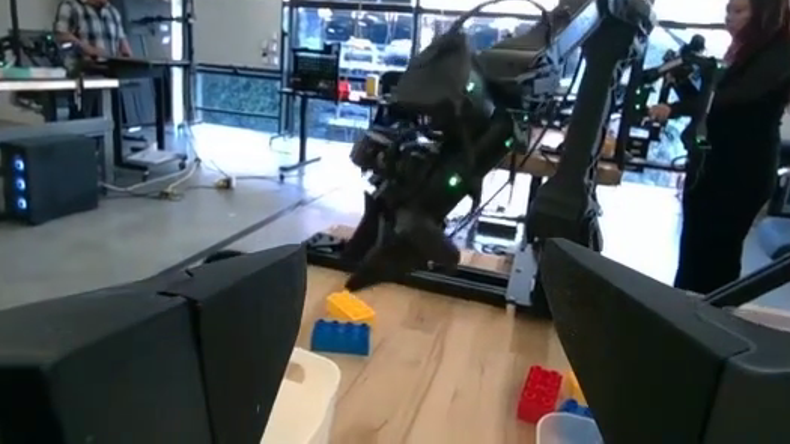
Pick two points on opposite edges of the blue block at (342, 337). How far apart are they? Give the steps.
Physical span ≈ 6.3 cm
Edges: (311, 334), (368, 340)
Apparent span = √((368 - 311)² + (340 - 334)²) = 57 px
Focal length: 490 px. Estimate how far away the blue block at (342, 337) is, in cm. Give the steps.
Depth = focal length × physical span / apparent span = 490 × 6.3 / 57 = 54.2 cm
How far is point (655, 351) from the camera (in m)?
0.069
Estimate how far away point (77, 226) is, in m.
3.013
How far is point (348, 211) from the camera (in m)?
3.686
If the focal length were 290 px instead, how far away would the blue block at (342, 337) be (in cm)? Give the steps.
Depth = focal length × physical span / apparent span = 290 × 6.3 / 57 = 32.1 cm
